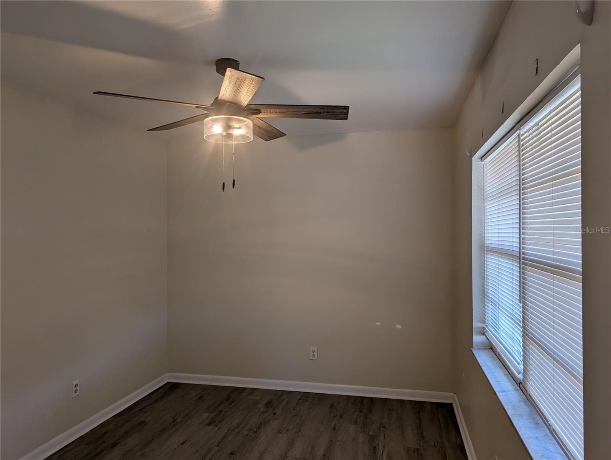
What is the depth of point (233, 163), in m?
2.325
